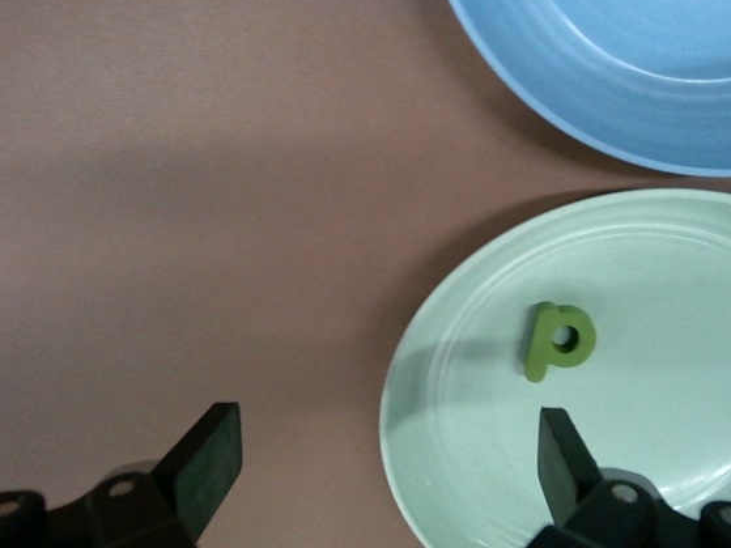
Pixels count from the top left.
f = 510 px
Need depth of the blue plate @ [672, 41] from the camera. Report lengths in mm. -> 168
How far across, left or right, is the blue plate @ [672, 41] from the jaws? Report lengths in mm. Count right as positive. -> 94
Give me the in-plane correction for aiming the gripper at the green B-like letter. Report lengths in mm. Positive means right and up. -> [68, 15]
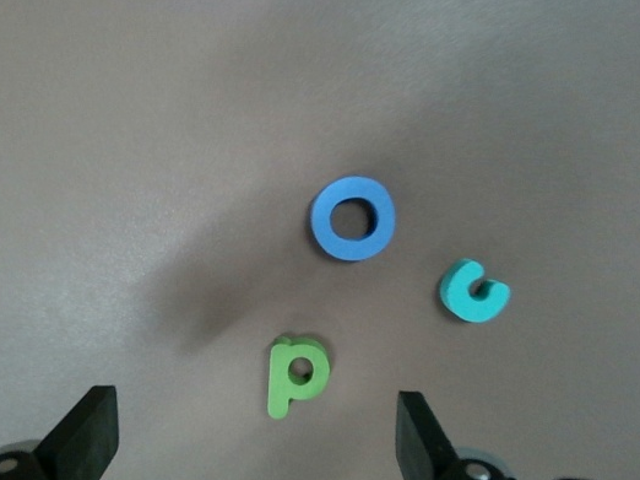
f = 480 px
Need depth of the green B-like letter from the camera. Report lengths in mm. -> 193
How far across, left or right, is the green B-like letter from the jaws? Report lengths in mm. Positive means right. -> 11
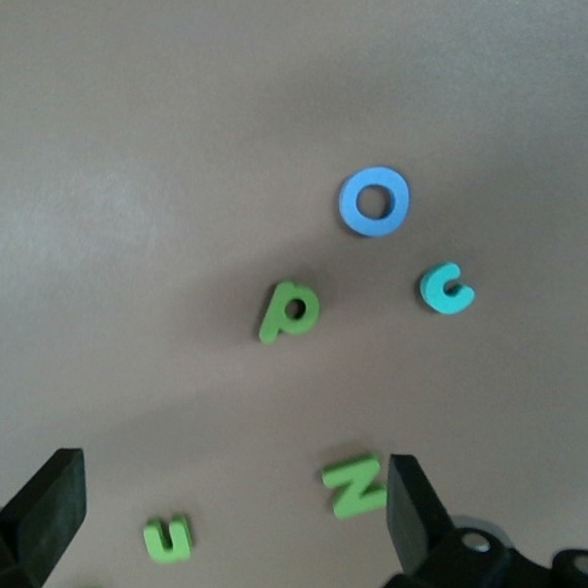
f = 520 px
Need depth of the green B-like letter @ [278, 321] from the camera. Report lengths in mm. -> 258
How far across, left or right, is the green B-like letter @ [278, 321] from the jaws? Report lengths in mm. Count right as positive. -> 15
